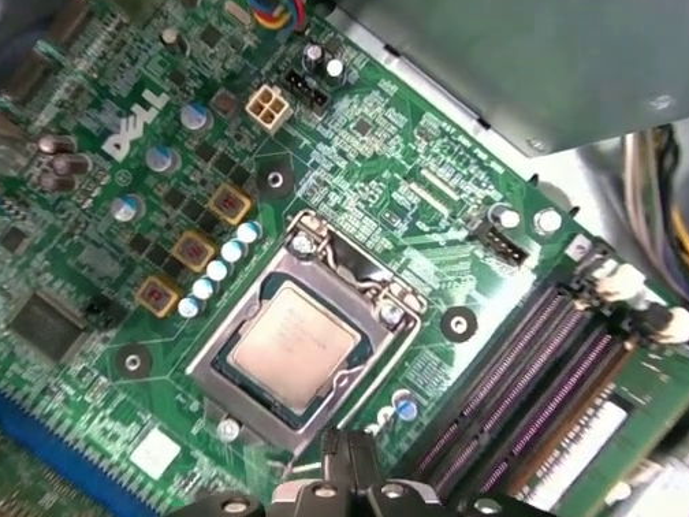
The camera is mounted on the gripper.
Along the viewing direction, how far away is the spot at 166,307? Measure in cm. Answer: 16.7 centimeters.
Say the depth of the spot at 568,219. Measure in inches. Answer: 7.0 inches.
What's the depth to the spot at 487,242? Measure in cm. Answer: 17.4 centimeters.
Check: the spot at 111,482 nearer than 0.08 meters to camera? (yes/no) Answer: No.
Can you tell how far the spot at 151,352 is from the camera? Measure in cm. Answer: 17.4 centimeters.
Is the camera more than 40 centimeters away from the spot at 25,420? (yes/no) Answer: No.
